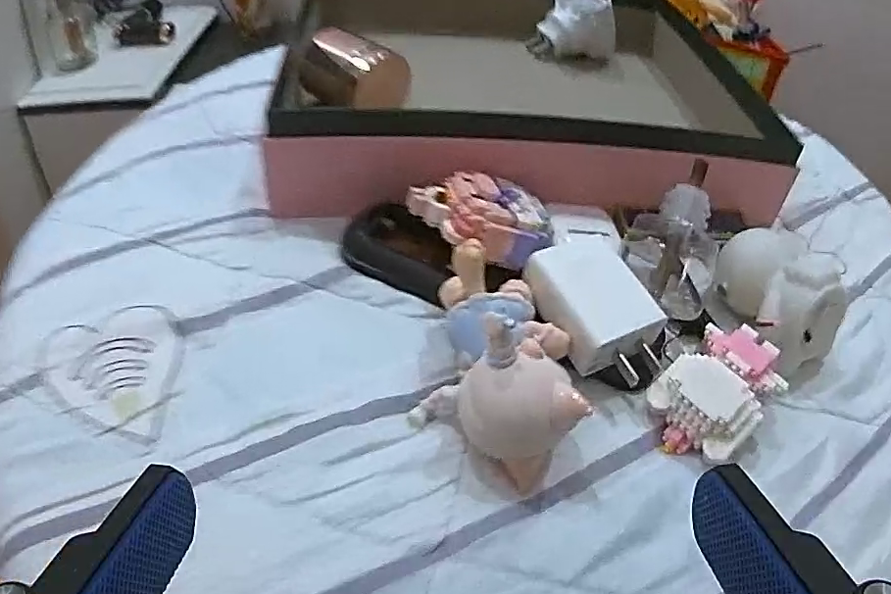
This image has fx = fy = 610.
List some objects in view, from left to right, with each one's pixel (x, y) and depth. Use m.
1. colorful pink toy: [510, 223], 0.248 m
2. white animal figurine: [517, 403], 0.190 m
3. white power adapter: [583, 287], 0.234 m
4. colorful pink toy: [755, 359], 0.215 m
5. white animal figurine: [795, 297], 0.229 m

